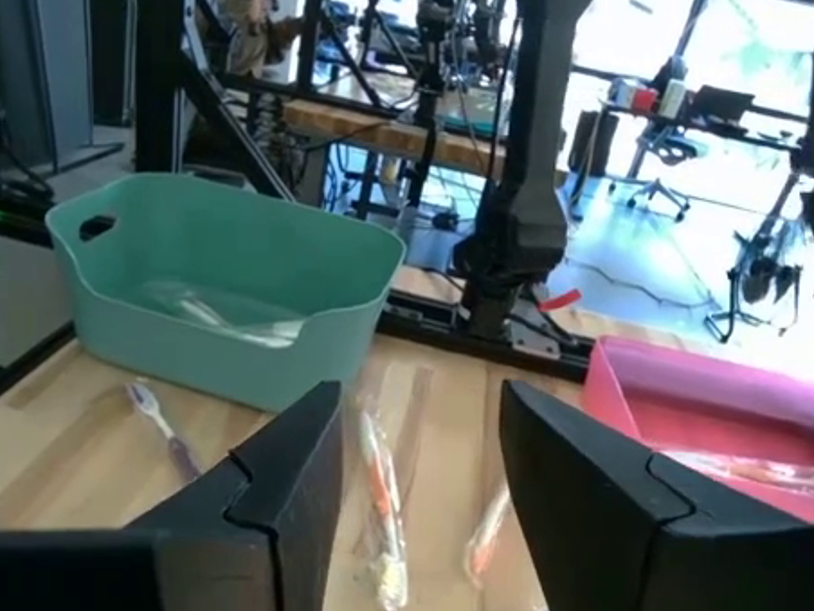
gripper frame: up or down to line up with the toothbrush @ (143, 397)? Move the gripper down.
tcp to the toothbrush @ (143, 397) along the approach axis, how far About 30.5 centimetres.
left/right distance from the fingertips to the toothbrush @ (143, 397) 19.4 centimetres to the left, more or less.
